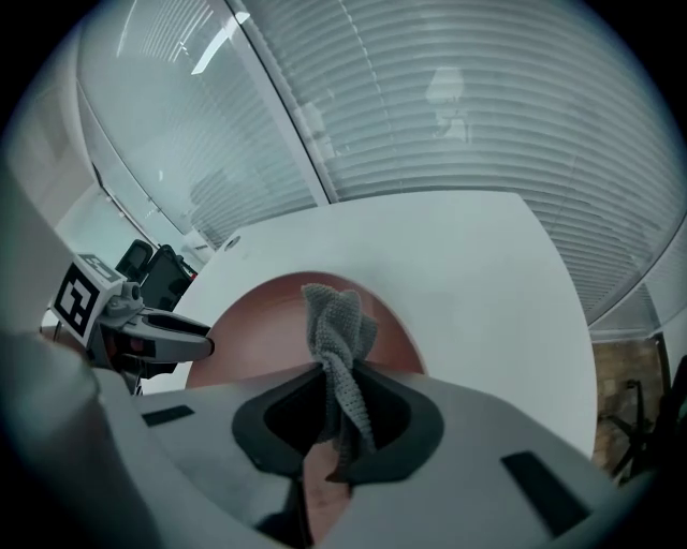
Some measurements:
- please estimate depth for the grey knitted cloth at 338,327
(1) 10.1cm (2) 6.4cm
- (1) 10.1cm
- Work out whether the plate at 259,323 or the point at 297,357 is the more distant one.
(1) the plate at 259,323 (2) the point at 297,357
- (1) the plate at 259,323
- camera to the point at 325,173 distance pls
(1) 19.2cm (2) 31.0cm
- (2) 31.0cm
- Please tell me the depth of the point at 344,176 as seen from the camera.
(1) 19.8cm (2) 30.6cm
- (2) 30.6cm
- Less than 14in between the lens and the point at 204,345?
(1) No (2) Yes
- (2) Yes
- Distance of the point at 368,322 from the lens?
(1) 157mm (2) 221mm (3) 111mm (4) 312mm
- (3) 111mm
